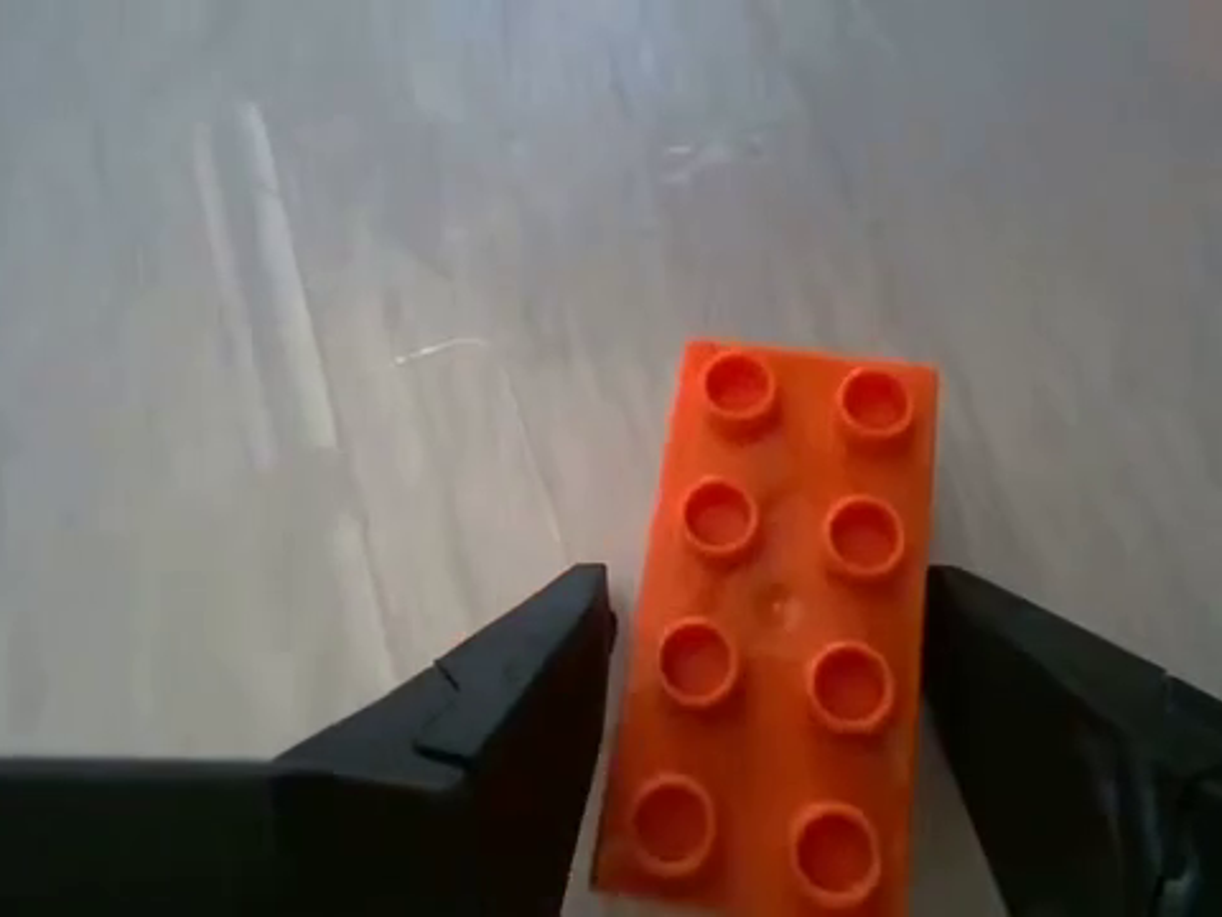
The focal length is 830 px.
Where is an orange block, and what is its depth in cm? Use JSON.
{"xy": [770, 709], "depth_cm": 8.1}
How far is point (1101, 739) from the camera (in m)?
0.065
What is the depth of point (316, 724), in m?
0.093
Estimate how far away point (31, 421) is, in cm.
10.7
